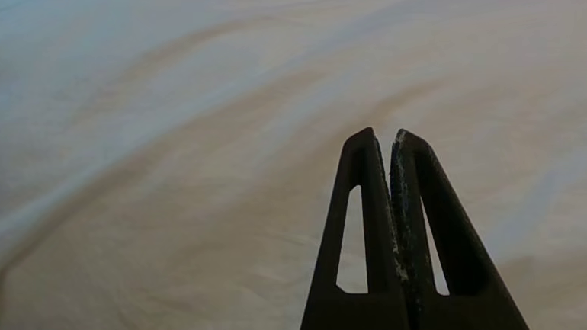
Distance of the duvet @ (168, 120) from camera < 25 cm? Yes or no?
no
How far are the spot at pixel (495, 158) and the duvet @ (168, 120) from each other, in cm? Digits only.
23.4
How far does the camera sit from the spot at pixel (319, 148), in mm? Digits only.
339
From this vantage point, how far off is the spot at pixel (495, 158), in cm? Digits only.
31.4
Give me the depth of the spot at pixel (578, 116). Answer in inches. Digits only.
12.3
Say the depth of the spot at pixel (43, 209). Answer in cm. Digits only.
38.2
